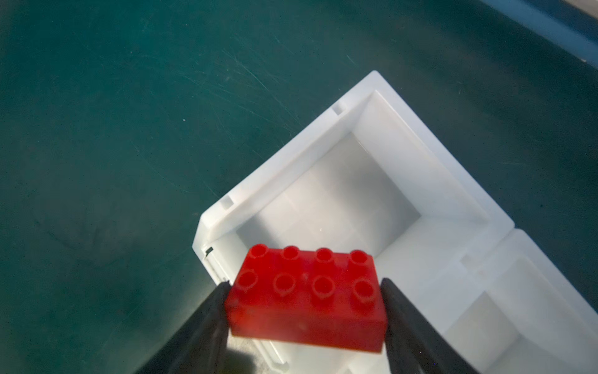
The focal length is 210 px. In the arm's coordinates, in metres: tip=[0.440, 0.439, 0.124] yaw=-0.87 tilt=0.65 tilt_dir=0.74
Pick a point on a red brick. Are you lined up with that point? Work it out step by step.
Red brick: pixel (304, 310)
Where the gripper would land, going straight down: (299, 300)
Gap right in the image ≈ 0.003 m
Gap up in the image ≈ 0.002 m
Image right, in the arm's axes = (cos(yaw), sin(yaw)) = (cos(-0.87), sin(-0.87)) = (0.645, -0.764)
Image up, in the arm's axes = (-sin(yaw), cos(yaw)) = (0.764, 0.645)
Move = gap right × image right + gap up × image up = 0.003 × (0.645, -0.764) + 0.002 × (0.764, 0.645) = (0.003, -0.001) m
Target = tip + move = (0.440, 0.439) + (0.003, -0.001) = (0.443, 0.438) m
Length of the move = √(0.003² + (-0.001)²) = 0.003 m
Lined up (within 0.02 m)? 0.003 < 0.02, so yes
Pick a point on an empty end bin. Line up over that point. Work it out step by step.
Empty end bin: pixel (291, 155)
Where the gripper would land, going straight down: (299, 300)
Gap right in the image ≈ -0.006 m
Gap up in the image ≈ 0.072 m
Image right, in the arm's axes = (cos(yaw), sin(yaw)) = (cos(-0.87), sin(-0.87)) = (0.645, -0.764)
Image up, in the arm's axes = (-sin(yaw), cos(yaw)) = (0.764, 0.645)
Move = gap right × image right + gap up × image up = -0.006 × (0.645, -0.764) + 0.072 × (0.764, 0.645) = (0.051, 0.051) m
Target = tip + move = (0.440, 0.439) + (0.051, 0.051) = (0.491, 0.490) m
Length of the move = √(0.051² + 0.051²) = 0.072 m
Lined up to begin with (within 0.02 m)? 0.072 ≥ 0.02, so no
